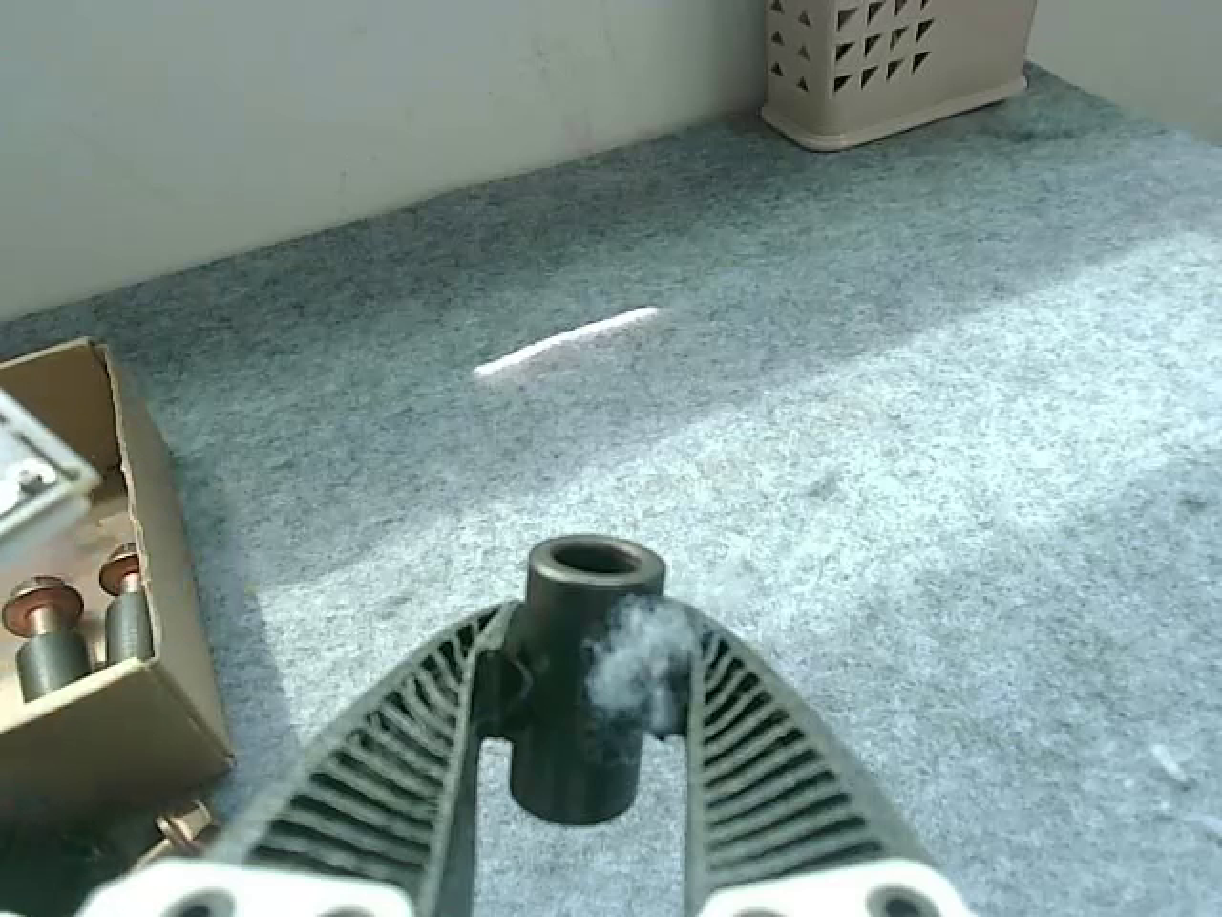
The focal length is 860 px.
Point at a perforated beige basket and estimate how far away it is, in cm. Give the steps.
Pixel: (863, 71)
Edge pixels: (768, 75), (1022, 75)
Apparent size = 1022 − 768 = 254 px
True size ≈ 14.0 cm
Distance from the camera = focal length × true size / apparent size = 860 × 14.0 / 254 = 47.4 cm
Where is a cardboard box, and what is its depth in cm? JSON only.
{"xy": [128, 736], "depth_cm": 20.8}
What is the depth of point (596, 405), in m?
0.33
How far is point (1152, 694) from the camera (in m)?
0.23
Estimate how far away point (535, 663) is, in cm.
11.0
